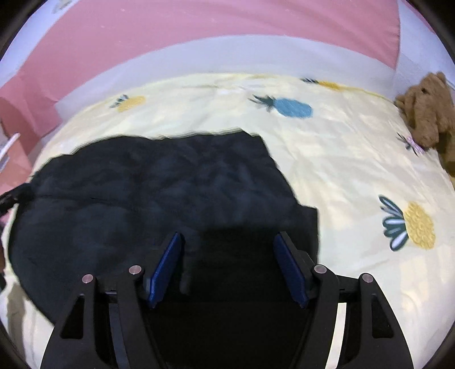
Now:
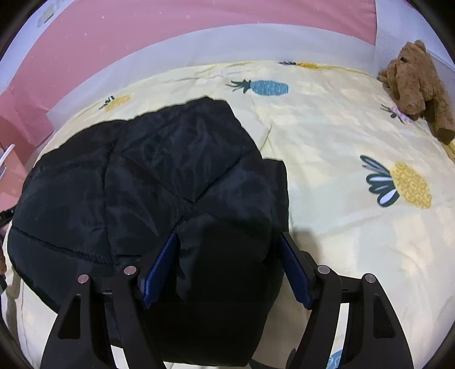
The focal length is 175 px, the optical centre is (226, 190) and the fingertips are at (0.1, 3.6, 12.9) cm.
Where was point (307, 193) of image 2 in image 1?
[331, 236]
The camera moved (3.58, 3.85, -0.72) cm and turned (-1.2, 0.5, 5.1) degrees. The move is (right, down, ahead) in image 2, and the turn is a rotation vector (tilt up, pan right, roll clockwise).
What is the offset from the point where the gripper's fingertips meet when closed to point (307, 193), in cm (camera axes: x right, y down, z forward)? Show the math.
In image 1: (331, 236)
Lens distortion: too large to triangulate
Estimated depth ~ 19.3 cm
Right of the camera ~ 9.6 cm
Down from the camera ~ 0.3 cm
From the fingertips = (right, down, depth) - fingertips = (9.6, 0.3, 19.3) - (0.1, 3.6, 12.9) = (9.5, -3.3, 6.4) cm
Is that point where the fingertips would close? no
